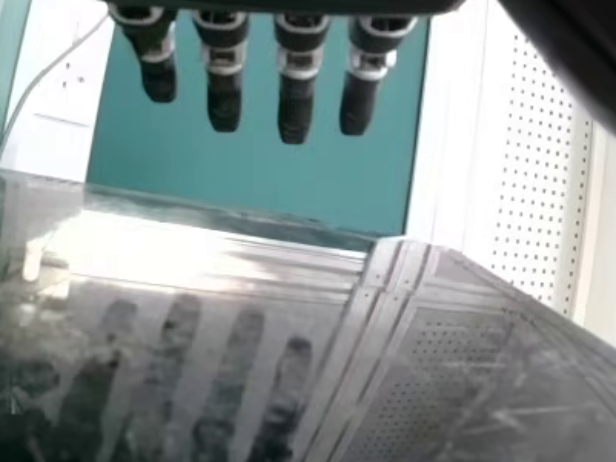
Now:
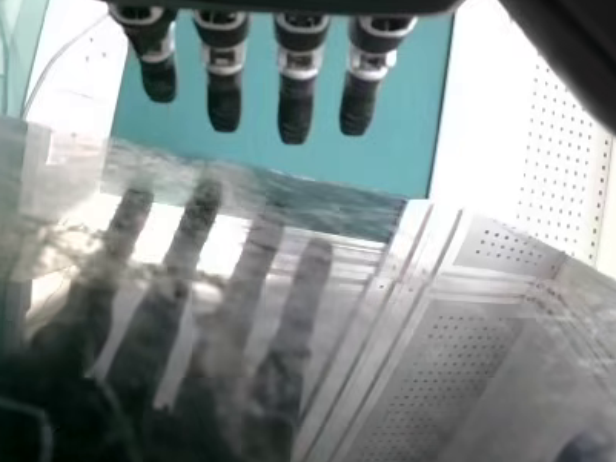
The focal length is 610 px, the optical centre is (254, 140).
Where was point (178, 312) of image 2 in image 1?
[111, 384]
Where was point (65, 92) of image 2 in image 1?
[43, 116]
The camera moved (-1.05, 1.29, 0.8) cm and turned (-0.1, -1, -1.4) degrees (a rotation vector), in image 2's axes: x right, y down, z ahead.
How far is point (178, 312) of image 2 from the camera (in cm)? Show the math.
Match in image 1: (111, 384)
Lens distortion: too large to triangulate
Depth ≈ 7.5 cm
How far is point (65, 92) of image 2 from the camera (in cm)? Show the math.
Match in image 1: (43, 116)
Lens distortion: too large to triangulate
Depth ≈ 43.0 cm
